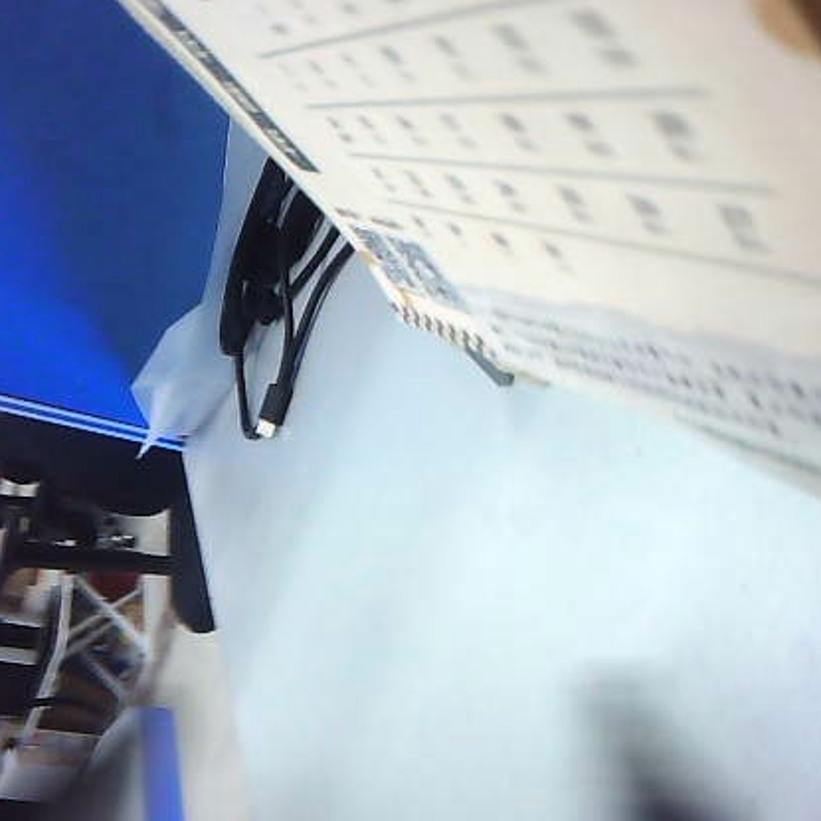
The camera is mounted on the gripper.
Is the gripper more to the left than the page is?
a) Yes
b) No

a

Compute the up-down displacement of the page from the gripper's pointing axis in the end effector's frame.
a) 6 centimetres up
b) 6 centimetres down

a

